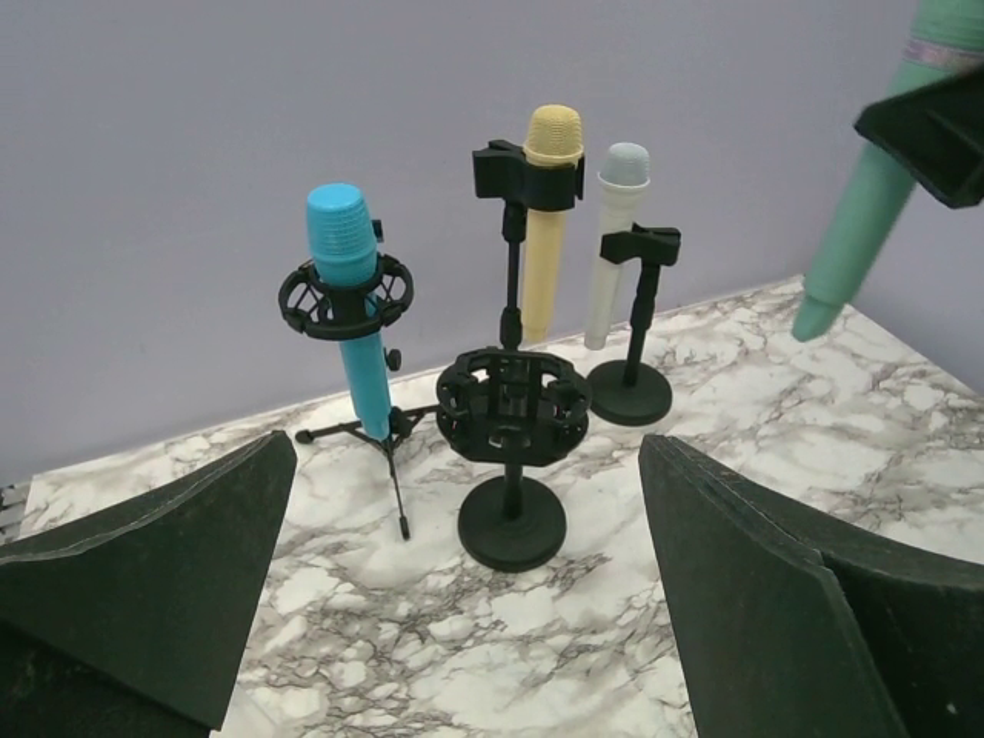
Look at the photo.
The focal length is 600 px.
Which of the yellow mic at (x=555, y=145) and the stand at (x=514, y=406) is the more distant one from the gripper's fingertips?
1: the stand 2: the yellow mic
2: the yellow mic
Does the blue mic at (x=340, y=223) need to be pushed right or left to be horizontally centred in the photo?
1: right 2: left
1: right
the move from the stand at (x=514, y=406) to the close green microphone at (x=944, y=46) in camera left/right, up/down, forward/back?
1: left 195 millimeters, down 175 millimeters, back 161 millimeters 2: right 195 millimeters, up 175 millimeters, back 161 millimeters 3: left 195 millimeters, up 175 millimeters, back 161 millimeters 4: right 195 millimeters, down 175 millimeters, back 161 millimeters
2: right 195 millimeters, up 175 millimeters, back 161 millimeters
If the robot picked up the blue mic at (x=340, y=223), which way would it have to carry it in the image to reach the close green microphone, down or up?
1: down 2: up
2: up
If the gripper moves 450 millimeters forward, will its fingertips undershoot the blue mic at (x=340, y=223)?
1: Yes 2: No
2: No
